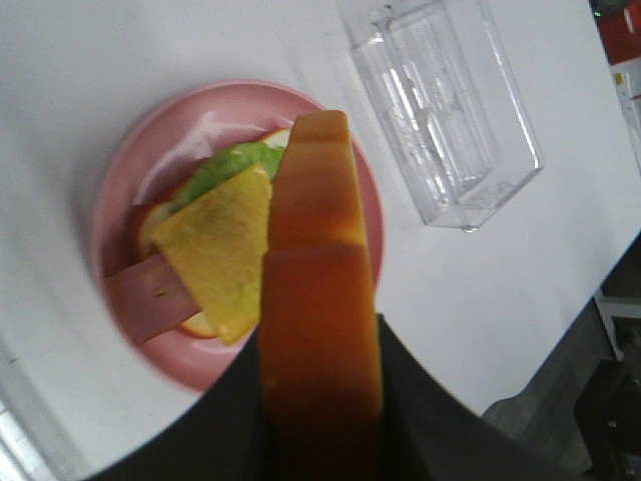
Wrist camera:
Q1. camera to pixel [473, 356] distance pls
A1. 48.1 cm

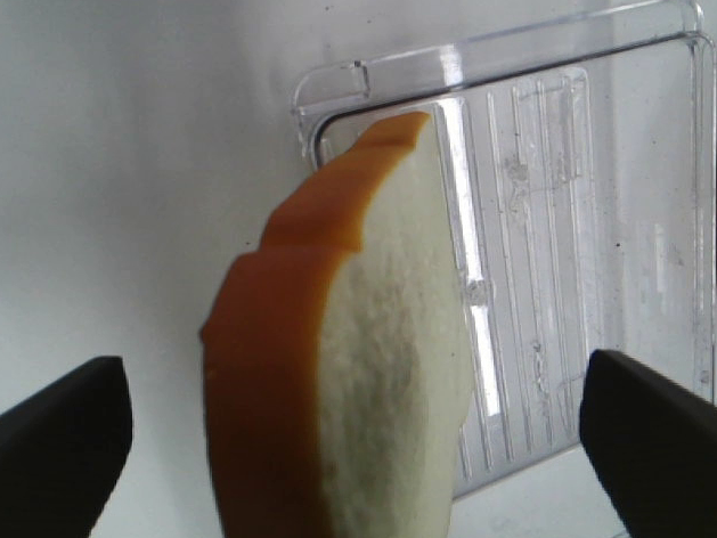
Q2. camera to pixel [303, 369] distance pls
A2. 8.6 cm

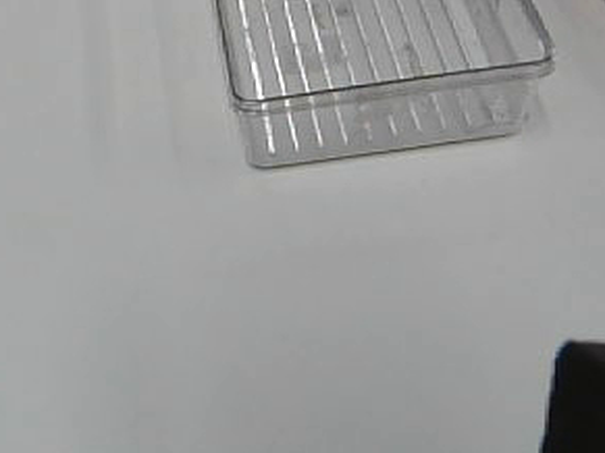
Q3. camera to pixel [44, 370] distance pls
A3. 39.6 cm

